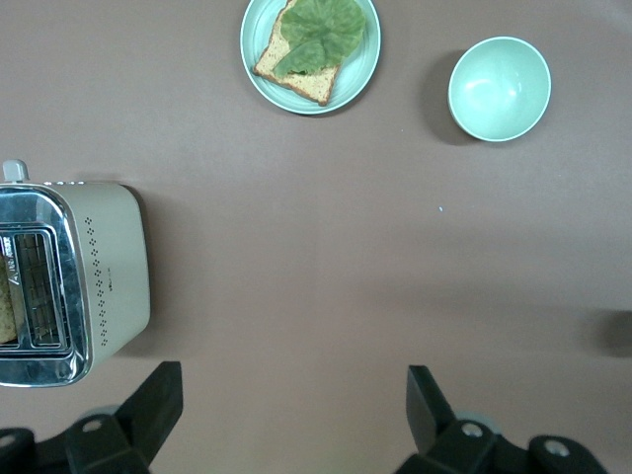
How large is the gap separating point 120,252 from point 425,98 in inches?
19.25

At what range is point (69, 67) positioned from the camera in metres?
0.576

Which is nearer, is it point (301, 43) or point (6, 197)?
point (6, 197)

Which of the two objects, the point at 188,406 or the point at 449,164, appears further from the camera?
the point at 188,406

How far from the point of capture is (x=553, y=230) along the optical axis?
0.586 meters

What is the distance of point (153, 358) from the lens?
25.42 inches

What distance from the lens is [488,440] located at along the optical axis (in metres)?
0.100

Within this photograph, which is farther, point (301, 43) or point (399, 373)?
point (399, 373)

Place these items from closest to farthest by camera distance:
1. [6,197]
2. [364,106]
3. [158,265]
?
[6,197]
[364,106]
[158,265]

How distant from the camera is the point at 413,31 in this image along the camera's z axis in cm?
55.0

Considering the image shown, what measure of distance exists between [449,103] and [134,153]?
18.61 inches

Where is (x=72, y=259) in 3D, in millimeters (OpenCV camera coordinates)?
(-286, 21, 440)

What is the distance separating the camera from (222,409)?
65.6 centimetres

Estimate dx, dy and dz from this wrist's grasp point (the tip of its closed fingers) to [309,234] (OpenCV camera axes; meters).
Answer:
(-0.005, -0.073, 0.438)

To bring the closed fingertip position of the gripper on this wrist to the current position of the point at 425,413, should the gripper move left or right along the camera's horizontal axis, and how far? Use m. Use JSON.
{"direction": "right", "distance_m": 0.045}

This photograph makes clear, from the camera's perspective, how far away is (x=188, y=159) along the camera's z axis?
0.591m

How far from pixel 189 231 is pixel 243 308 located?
151 millimetres

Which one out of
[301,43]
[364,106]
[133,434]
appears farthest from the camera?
[364,106]

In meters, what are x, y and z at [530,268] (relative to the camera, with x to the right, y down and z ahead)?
(0.332, 0.042, 0.597)

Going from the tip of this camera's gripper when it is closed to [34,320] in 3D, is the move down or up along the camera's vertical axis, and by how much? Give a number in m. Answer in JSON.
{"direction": "down", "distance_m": 0.035}

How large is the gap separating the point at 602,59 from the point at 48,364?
85.1cm

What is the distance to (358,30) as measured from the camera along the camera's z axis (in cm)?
52.7

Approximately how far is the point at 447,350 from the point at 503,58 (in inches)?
17.47

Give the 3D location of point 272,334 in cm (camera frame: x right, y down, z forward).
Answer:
(-7.7, 15.3, 63.0)

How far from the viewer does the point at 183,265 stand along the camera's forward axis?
0.617 m

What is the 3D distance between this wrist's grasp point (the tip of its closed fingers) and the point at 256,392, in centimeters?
53.0

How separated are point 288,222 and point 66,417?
52.8cm
